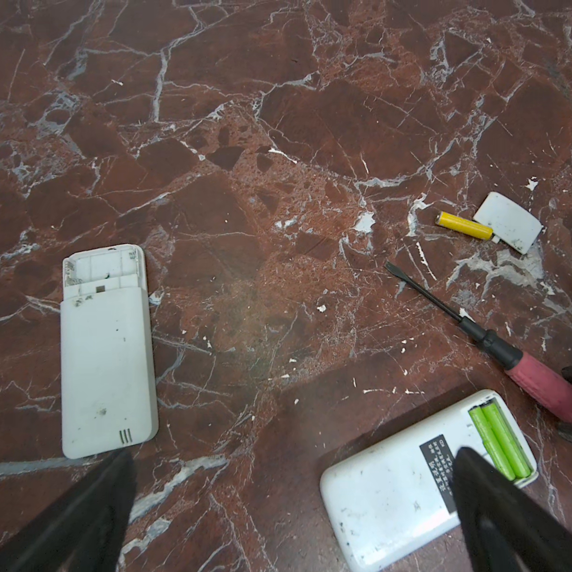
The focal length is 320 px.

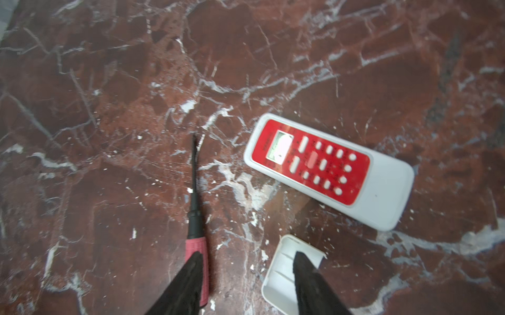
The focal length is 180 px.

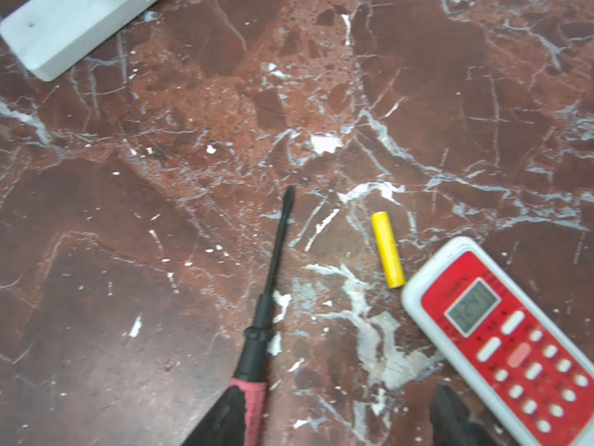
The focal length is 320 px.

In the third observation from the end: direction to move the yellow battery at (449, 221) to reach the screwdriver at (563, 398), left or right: right
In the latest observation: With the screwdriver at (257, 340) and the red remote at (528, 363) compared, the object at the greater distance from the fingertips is the red remote.
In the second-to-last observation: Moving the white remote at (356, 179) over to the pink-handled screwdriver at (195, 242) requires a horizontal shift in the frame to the left.
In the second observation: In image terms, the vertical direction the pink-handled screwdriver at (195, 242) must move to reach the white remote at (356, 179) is up.
